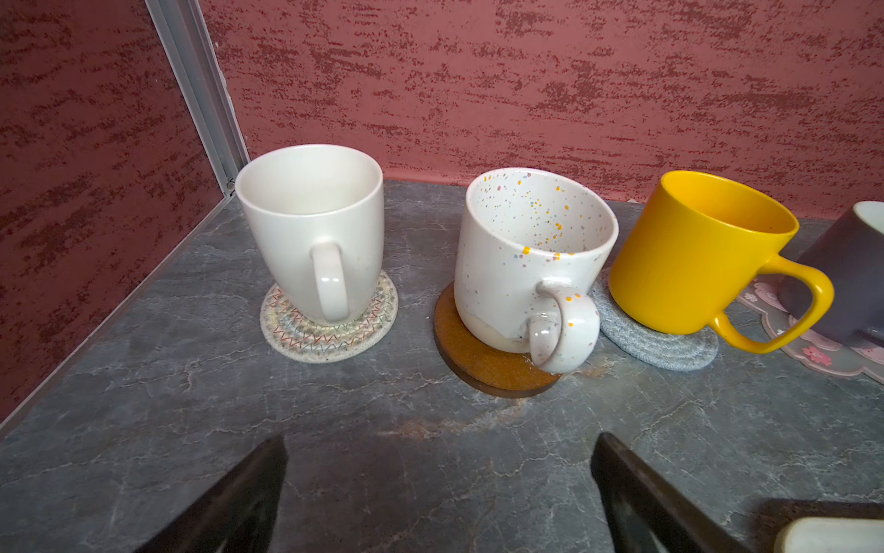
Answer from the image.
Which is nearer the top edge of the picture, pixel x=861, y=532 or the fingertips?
The fingertips are nearer the top of the picture than pixel x=861, y=532.
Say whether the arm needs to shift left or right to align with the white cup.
Left, that's it.
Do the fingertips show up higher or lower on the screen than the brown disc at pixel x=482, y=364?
In the image, the fingertips appear lower than the brown disc at pixel x=482, y=364.
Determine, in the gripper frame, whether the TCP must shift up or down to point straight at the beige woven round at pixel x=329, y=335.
Move down.
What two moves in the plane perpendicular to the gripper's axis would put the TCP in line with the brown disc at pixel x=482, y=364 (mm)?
Move the gripper 31 mm right and 63 mm down.
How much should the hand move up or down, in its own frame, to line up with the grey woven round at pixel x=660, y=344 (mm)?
It's 71 mm down in the gripper's frame.
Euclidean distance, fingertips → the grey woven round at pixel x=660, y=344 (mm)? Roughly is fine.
234 mm, roughly.
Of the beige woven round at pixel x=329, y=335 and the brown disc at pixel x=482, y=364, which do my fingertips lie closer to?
I'd say the brown disc.
